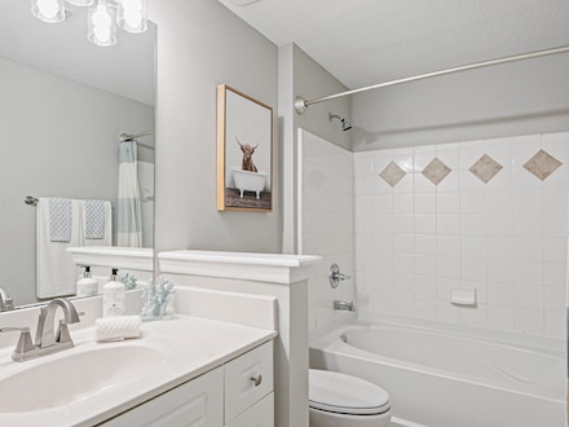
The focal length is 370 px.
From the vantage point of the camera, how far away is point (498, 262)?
268cm

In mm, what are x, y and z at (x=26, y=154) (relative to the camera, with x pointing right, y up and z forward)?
(-777, 176, 1070)

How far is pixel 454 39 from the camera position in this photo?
95.5 inches

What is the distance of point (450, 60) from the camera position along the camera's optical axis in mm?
2717

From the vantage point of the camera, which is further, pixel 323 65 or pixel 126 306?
pixel 323 65

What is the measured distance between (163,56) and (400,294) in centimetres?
234

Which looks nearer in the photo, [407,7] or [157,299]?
[157,299]

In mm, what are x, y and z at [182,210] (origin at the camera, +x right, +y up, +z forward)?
(-466, 12, 1670)

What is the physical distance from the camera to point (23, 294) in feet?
3.45

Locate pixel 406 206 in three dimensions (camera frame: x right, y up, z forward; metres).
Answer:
(0.92, 0.05, 2.98)

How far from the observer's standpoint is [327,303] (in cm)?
262

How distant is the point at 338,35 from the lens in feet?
7.65

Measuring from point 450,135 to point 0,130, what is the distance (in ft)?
9.12

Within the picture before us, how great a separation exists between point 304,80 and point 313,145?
16.7 inches

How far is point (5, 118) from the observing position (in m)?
1.03

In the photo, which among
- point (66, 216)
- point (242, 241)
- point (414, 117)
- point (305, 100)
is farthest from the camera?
point (414, 117)

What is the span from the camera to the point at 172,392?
83cm

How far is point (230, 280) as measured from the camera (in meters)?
1.33

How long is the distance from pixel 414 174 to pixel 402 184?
11 centimetres

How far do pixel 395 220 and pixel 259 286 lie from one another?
1983 millimetres

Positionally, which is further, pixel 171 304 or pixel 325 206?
pixel 325 206

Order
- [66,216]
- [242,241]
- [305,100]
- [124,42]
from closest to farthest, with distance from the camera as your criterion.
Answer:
[66,216] < [124,42] < [242,241] < [305,100]

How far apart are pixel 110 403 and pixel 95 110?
1.01 metres
